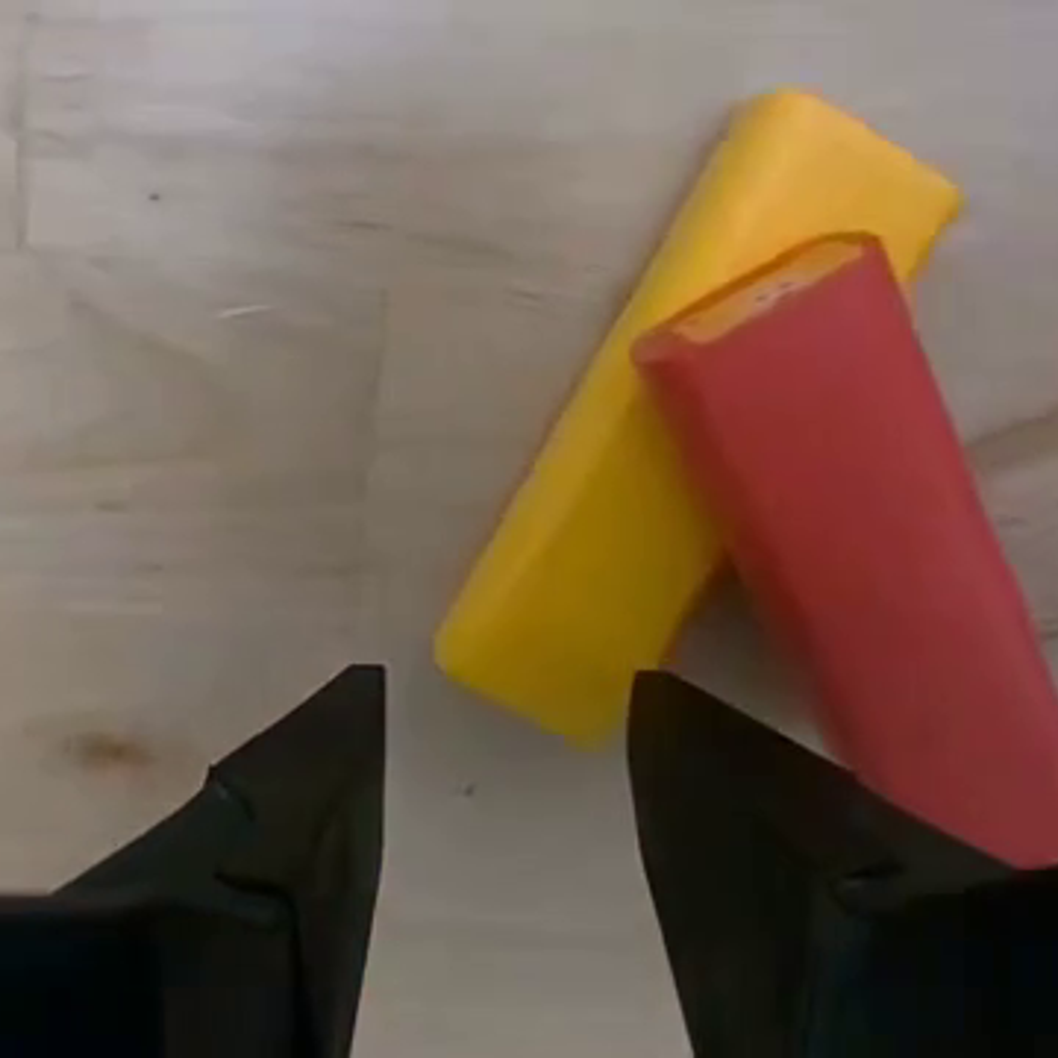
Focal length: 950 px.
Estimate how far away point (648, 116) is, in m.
0.107
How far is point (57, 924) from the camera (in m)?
0.038
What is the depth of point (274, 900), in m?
0.063
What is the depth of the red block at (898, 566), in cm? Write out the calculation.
Real span ≈ 2.4 cm
Opposite edges: (771, 627), (989, 524)
Span in the image = √((989 - 771)² + (627 - 524)²) = 241 px
Distance = focal length · real span / span in the image = 950 · 2.4 / 241 = 9.5 cm
